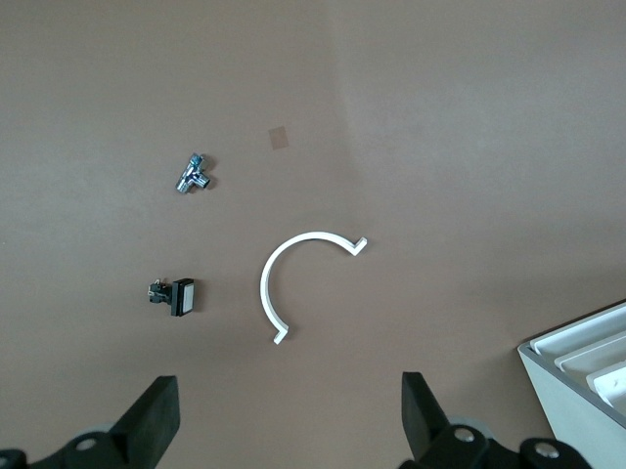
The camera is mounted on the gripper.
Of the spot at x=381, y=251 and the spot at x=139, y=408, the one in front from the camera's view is the spot at x=139, y=408.
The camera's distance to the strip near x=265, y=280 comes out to 546mm.
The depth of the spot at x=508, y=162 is 539mm.
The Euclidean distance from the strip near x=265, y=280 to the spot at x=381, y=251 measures 174mm.
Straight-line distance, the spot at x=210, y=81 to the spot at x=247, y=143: 102mm.
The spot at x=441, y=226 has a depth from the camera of 549mm.
